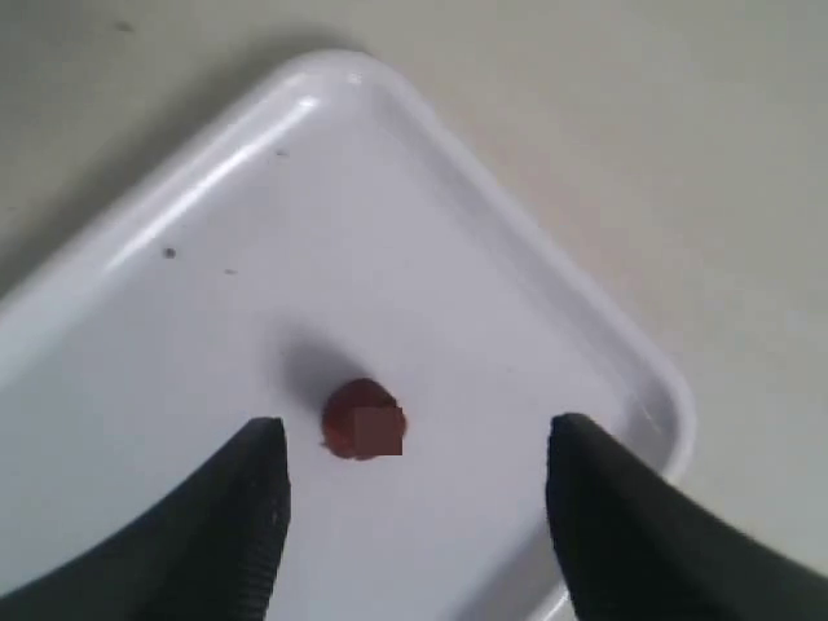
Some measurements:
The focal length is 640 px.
Would moving the gripper 50 mm in its pointing direction leave it still before the tray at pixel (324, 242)?
yes
the move, not forward, that aims the claw at the tray (mm)? Use a full sentence.
For the TCP to aim directly at the tray, the required in-plane correction is 31 mm left and 10 mm up.
